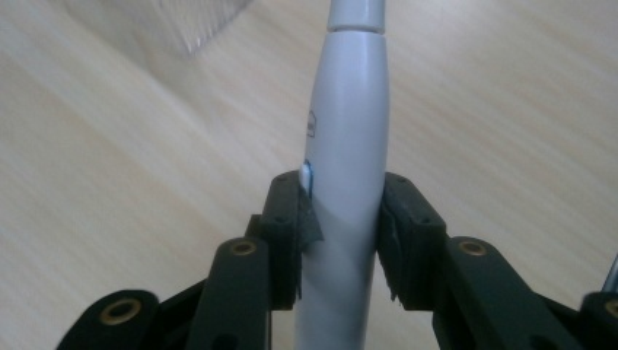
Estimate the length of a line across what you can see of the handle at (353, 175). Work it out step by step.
Real span: about 2.3 cm
Endpoints: (302, 171), (383, 178)
Span in the image = sqrt((383 - 302)^2 + (178 - 171)^2) = 81 px
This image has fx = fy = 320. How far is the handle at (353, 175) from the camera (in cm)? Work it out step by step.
Depth = focal length * real span / span in the image = 320 * 2.3 / 81 = 9.1 cm
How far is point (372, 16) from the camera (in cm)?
8.3
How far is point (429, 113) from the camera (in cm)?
23.3
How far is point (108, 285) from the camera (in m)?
0.187
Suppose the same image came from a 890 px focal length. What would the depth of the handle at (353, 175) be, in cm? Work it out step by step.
Depth = focal length * real span / span in the image = 890 * 2.3 / 81 = 25.3 cm
